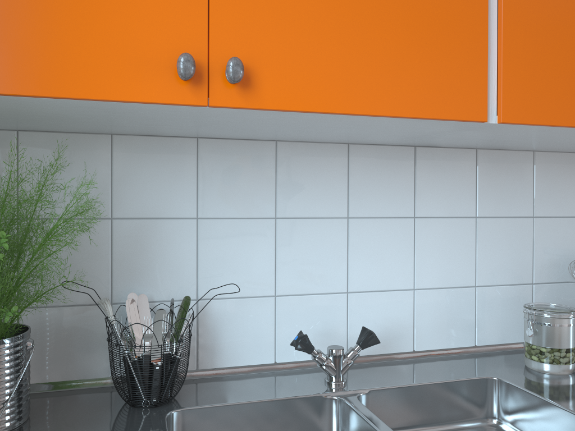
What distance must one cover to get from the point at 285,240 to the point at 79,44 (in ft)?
2.11

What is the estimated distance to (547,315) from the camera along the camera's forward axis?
116cm

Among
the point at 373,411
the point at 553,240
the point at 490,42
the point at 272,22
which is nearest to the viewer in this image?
the point at 272,22

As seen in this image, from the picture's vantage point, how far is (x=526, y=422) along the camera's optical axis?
106 cm

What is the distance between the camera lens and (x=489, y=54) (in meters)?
0.94

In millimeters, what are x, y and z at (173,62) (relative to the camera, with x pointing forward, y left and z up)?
(767, 152, 227)

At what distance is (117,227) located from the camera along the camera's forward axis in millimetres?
1091

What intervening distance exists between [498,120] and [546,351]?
591 mm

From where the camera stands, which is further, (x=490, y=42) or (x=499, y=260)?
(x=499, y=260)

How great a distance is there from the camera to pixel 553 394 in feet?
3.41

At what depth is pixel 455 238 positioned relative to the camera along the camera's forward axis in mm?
1320

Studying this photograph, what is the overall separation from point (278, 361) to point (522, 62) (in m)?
0.83

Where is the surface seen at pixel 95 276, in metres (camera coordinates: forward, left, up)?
(1.08, 0.38, -0.15)

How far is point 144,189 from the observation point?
1105mm

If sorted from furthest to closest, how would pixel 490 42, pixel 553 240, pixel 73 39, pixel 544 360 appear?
pixel 553 240 > pixel 544 360 > pixel 490 42 > pixel 73 39

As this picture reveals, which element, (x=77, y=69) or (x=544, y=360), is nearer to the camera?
(x=77, y=69)

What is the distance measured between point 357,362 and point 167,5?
3.01 ft

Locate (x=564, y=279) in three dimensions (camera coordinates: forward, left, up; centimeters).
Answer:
(142, -83, -20)

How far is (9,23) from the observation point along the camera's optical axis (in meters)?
0.70

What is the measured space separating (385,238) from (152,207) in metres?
0.58

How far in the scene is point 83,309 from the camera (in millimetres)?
1073

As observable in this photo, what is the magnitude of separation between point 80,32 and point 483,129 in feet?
2.54
